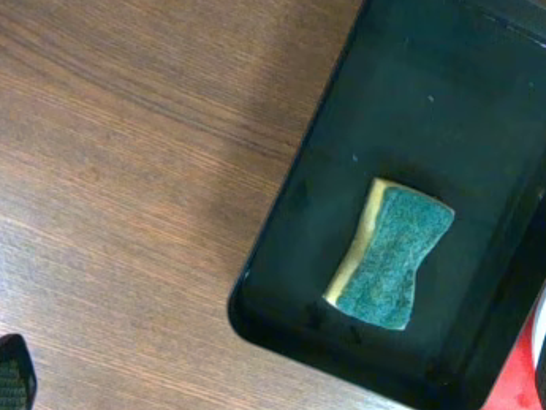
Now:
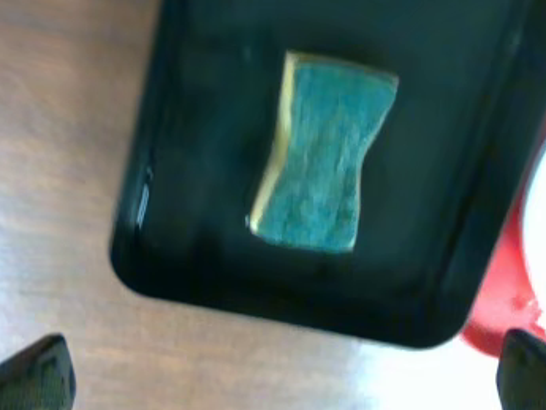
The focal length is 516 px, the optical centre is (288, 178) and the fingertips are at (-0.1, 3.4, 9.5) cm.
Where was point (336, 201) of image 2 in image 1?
[397, 293]
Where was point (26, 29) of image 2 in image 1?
[192, 128]
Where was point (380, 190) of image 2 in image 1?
[430, 290]
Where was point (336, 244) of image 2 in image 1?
[392, 325]
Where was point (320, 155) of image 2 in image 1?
[392, 256]
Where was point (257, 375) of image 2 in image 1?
out of view
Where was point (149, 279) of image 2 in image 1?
[245, 328]
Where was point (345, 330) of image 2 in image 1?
[388, 394]
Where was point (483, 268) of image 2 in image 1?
[501, 365]
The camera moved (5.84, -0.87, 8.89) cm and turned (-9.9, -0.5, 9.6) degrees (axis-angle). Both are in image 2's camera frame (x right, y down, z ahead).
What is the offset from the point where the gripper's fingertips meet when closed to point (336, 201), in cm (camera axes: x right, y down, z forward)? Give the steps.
Same point in image 1: (397, 293)
Lens distortion: small
Corrected for the turn = (397, 293) rotated by (9.9, 0.5, -9.6) degrees = (409, 183)
Disparity in x = 409 - 336 = 73 px
Pixels from centre = 409 - 288 = 121 px
Depth = (focal length * move right - pixels from centre * move ahead) / disparity = (516 * 5.84 - 121 * 8.89) / 73 = (3013.44 - 1075.69) / 73 = 1937.75 / 73 = 26.5 cm
Right of the camera = (x - centre x) * depth / focal length = (336 - 288) * 26.5 / 516 = 2.5 cm
Down from the camera = (y - centre y) * depth / focal length = (201 - 178) * 26.5 / 516 = 1.2 cm
Offset = (right, down, depth) - fingertips = (2.5, 1.2, 26.5) - (-0.1, 3.4, 9.5) = (2.6, -2.2, 17.0) cm
Would the fingertips close on that exact spot? no
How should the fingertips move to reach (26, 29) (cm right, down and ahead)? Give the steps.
Same point in image 1: (192, 128)
Lens distortion: small
Corrected for the turn = (192, 128) rotated by (9.9, 0.5, -9.6) degrees = (179, 53)
Disparity in x = 179 - 26 = 153 px
Pixels from centre = 179 - 288 = -109 px
Depth = (focal length * move right - pixels from centre * move ahead) / disparity = (516 * 5.84 - (-109) * 8.89) / 153 = (3013.44 - (-969.01)) / 153 = 3982.45 / 153 = 26.0 cm
Right of the camera: about -13.4 cm
Down from the camera: about -7.6 cm
Offset = (right, down, depth) - fingertips = (-13.4, -7.6, 26.0) - (-0.1, 3.4, 9.5) = (-13.3, -11.0, 16.5) cm
Would the fingertips close on that exact spot? no
